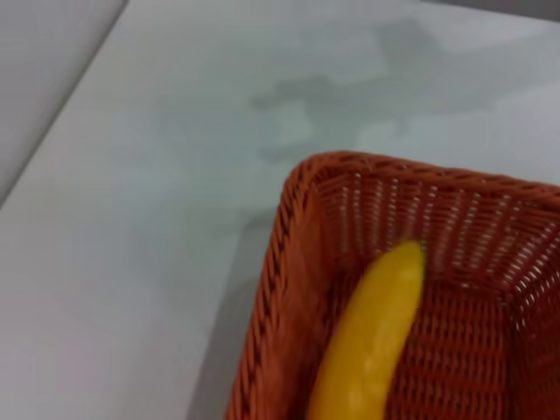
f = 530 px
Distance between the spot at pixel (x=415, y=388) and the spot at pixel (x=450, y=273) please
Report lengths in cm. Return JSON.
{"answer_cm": 9.2}
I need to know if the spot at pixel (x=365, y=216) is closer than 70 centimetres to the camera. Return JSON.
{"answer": true}
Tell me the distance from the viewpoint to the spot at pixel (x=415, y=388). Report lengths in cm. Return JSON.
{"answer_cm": 36.7}
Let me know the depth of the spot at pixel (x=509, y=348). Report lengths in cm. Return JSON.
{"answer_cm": 38.0}
